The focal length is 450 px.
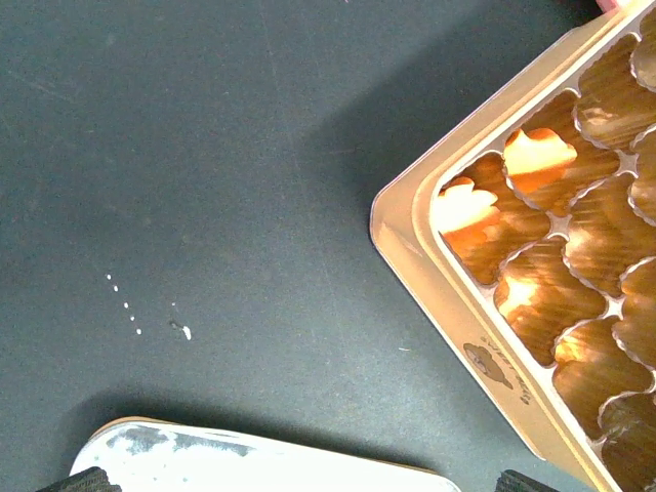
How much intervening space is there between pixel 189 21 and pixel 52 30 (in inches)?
2.20

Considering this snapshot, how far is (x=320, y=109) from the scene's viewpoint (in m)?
0.211

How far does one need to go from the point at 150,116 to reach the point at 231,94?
37mm

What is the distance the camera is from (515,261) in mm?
198

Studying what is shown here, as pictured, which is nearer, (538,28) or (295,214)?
(295,214)

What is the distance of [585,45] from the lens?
19.3cm

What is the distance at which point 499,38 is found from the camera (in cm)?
23.9

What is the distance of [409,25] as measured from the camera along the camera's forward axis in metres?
0.224

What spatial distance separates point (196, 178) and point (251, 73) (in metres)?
0.055

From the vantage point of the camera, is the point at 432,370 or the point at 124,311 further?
the point at 432,370

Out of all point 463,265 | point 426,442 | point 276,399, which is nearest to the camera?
point 463,265

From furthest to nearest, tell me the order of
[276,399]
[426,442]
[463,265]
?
[426,442] > [276,399] > [463,265]

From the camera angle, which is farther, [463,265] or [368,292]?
[368,292]

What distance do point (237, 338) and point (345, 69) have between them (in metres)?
0.137

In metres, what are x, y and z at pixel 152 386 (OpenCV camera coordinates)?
(-0.077, 0.062, 0.189)

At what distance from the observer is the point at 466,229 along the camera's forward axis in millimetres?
200

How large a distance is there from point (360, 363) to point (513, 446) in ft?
0.332

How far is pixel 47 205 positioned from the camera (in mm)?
177

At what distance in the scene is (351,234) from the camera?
21.6cm

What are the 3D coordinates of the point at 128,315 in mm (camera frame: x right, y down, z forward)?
(-86, 30, 187)

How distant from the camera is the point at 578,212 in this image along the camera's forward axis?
0.723ft

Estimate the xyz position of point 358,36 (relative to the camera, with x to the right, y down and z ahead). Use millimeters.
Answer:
(14, -101, 216)

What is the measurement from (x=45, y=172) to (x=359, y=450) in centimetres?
19.0
